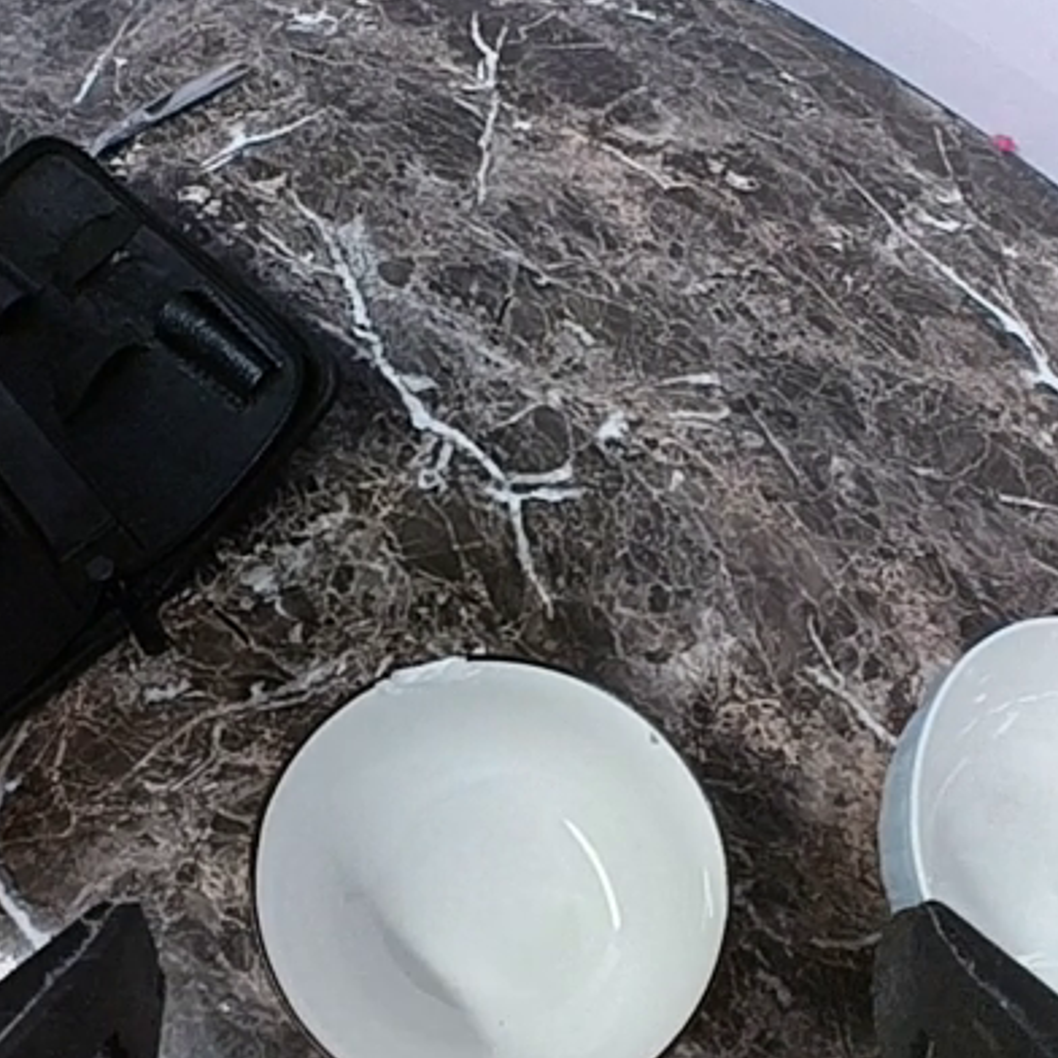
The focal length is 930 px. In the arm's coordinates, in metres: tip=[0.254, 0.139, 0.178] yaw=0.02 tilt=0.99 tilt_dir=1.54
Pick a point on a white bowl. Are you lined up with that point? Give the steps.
White bowl: pixel (489, 873)
Going straight down, the gripper lands at: (478, 989)
Error right in the image ≈ 0.003 m
Error up in the image ≈ 0.032 m
Image right, in the arm's axes = (cos(yaw), sin(yaw)) = (cos(0.02), sin(0.02)) = (1.000, 0.020)
Image up, in the arm's axes = (-sin(yaw), cos(yaw)) = (-0.020, 1.000)
Move = error right · image right + error up · image up = 0.003 · (1.000, 0.020) + 0.032 · (-0.020, 1.000) = (0.002, 0.032) m
Goal = tip + move = (0.254, 0.139) + (0.002, 0.032) = (0.256, 0.171) m
Distance to move = √(0.002² + 0.032²) = 0.032 m
Lined up (within 0.02 m)? 0.032 ≥ 0.02, so no
